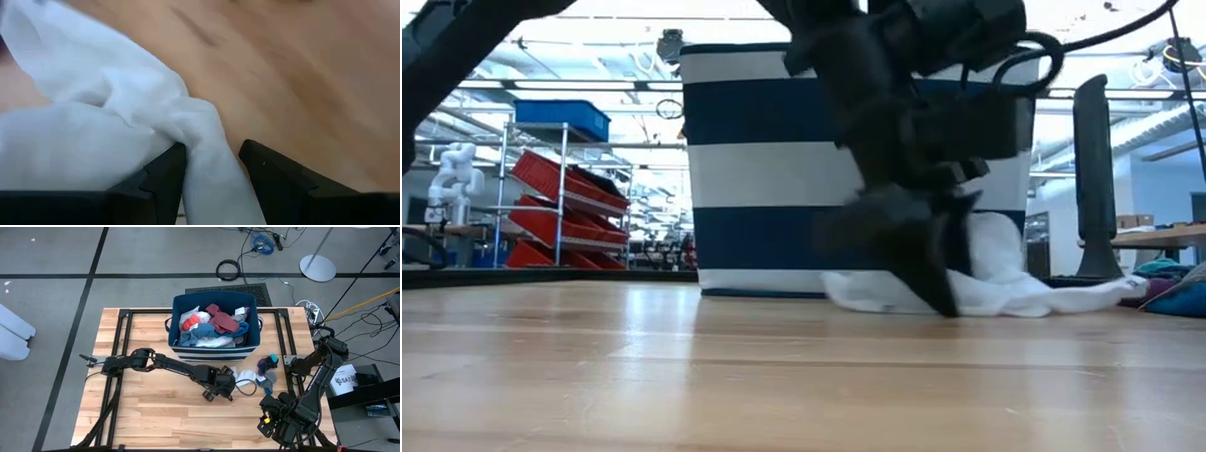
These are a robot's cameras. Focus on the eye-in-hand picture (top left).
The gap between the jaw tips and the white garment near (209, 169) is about 0.5 inches.
